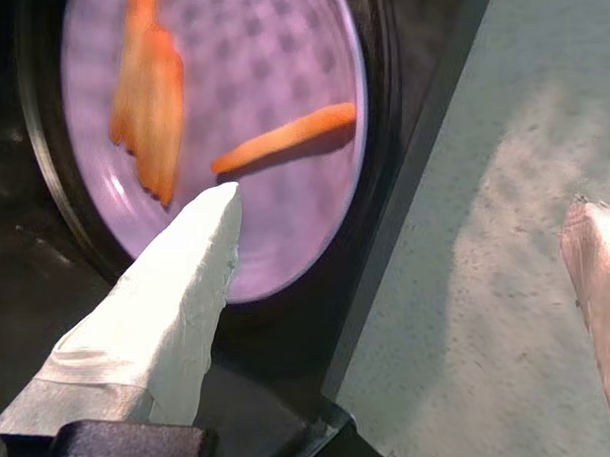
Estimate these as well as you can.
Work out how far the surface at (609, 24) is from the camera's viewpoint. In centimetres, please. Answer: The depth is 19.5 centimetres.
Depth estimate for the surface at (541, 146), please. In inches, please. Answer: Maybe 8.7 inches.
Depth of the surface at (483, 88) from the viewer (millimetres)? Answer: 232 millimetres from the camera.
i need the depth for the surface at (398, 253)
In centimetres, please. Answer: 27.6 centimetres.
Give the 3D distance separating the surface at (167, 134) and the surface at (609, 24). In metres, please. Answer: Estimated: 0.231 metres.
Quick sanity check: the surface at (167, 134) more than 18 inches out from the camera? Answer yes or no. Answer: No.
